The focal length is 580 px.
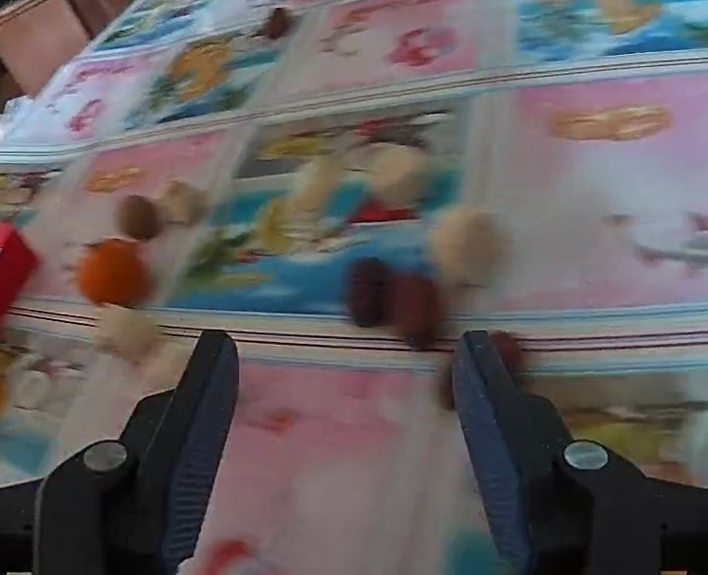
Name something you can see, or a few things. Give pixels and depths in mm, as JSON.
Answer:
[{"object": "table", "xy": [684, 159], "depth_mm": 201}, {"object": "dates", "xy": [395, 292], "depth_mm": 195}]

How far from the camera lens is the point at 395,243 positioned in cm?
23.0

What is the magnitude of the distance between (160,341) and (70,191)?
18.9cm

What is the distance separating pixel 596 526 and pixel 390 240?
0.568 ft

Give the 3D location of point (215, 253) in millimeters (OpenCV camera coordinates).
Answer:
(-64, -15, 266)

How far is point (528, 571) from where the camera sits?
7.1 cm

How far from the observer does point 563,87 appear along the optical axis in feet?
0.82

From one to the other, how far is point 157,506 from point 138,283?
19.9 cm

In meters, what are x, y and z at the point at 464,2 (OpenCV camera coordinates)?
(0.073, -0.181, 0.339)

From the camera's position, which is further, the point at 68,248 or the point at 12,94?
the point at 12,94

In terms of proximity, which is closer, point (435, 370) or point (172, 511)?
point (172, 511)

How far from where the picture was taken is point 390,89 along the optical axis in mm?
299

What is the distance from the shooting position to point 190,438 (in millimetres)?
87

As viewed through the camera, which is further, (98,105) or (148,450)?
(98,105)

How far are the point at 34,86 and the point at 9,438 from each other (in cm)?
173.7

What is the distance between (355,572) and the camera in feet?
0.50

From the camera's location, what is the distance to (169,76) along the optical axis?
42.7 centimetres

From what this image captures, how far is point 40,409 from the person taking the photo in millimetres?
237
